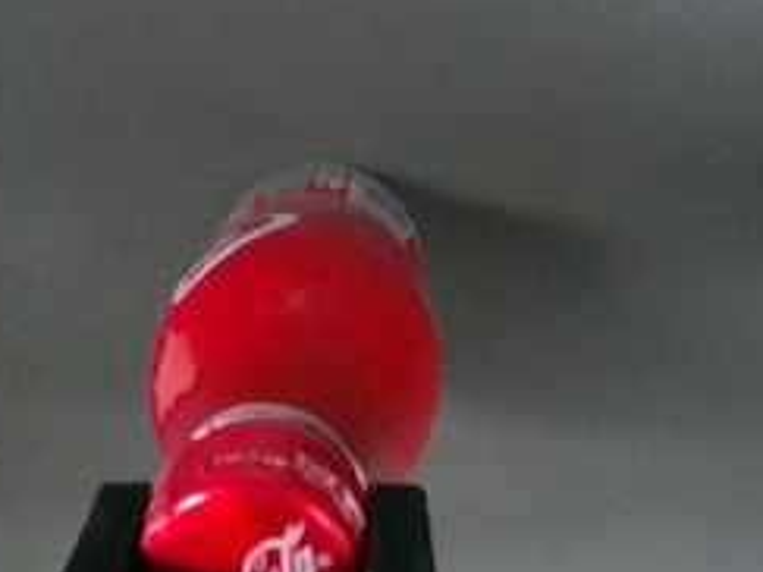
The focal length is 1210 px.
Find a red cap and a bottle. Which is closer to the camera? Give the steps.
Red cap: at (252, 545), depth ≈ 13.2 cm
Bottle: at (293, 356), depth ≈ 17.6 cm
Compare the depths: 13.2 < 17.6
Answer: red cap
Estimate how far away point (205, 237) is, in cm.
31.0
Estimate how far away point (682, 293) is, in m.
0.31
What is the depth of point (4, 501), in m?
0.32
